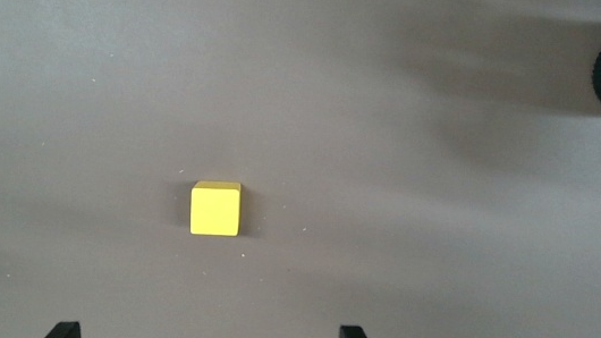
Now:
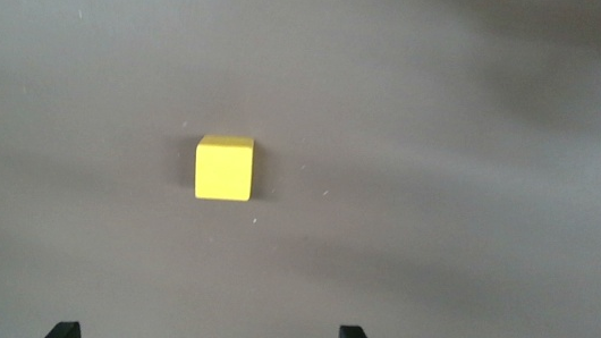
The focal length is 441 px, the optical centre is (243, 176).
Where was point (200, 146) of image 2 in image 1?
[194, 190]
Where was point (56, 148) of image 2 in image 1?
[68, 193]
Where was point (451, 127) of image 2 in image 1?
[409, 170]
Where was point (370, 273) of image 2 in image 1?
[347, 302]
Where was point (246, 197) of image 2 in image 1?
[235, 233]
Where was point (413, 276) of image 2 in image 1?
[385, 303]
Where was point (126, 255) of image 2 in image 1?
[128, 289]
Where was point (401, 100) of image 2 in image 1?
[366, 148]
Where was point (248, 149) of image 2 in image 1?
[236, 191]
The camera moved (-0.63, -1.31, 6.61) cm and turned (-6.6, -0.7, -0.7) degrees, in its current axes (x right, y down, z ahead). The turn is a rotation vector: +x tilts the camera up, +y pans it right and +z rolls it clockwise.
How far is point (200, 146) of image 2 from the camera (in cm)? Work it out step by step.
In image 1: (194, 190)
Lens distortion: small
Without the rotation = (194, 190) rotated by (6.6, 0.7, 0.7) degrees = (199, 139)
Shift in y = 139 - 146 = -7 px, too small to triangulate
Depth by eye ≈ 38.6 cm
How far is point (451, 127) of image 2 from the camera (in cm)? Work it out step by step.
In image 1: (409, 170)
Lens distortion: small
Without the rotation = (409, 170) rotated by (6.6, 0.7, 0.7) degrees = (417, 121)
Shift in x = 417 - 451 = -34 px
Pixels from centre = 417 - 243 = 174 px
Depth = (focal length * move right - pixels from centre * move ahead) / shift = (441 * (-0.63) - 174 * 6.61) / (-34) = (-277.83 - 1150.14) / (-34) = -1427.97 / (-34) = 42.0 cm
